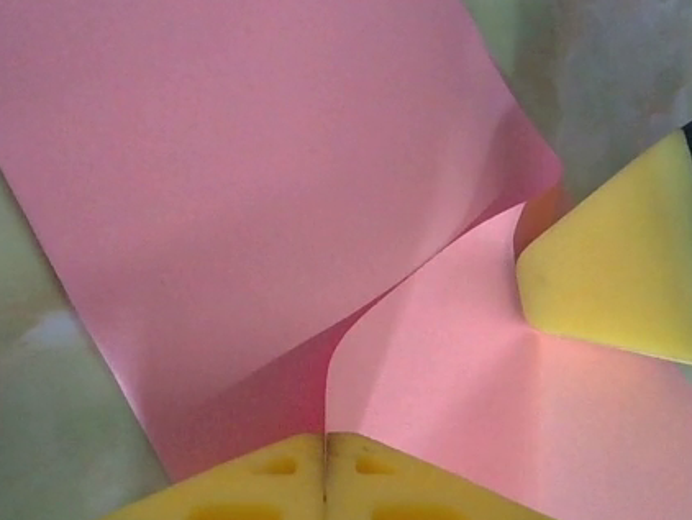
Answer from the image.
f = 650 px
Is the spot at pixel (100, 256) in front of the spot at pixel (456, 28), as seen from the camera? Answer yes or no. yes
Can you tell how far the spot at pixel (687, 340) is from the camera in inches? Roughly is fine. Write numbers in words. four inches
Quick check: how far is the spot at pixel (48, 499) from the spot at pixel (687, 340) in inches? Roughly is fine. Write numbers in words. four inches
What distance is the spot at pixel (58, 63) from the camera at in inches? Roughly is fine. Write numbers in words. four inches
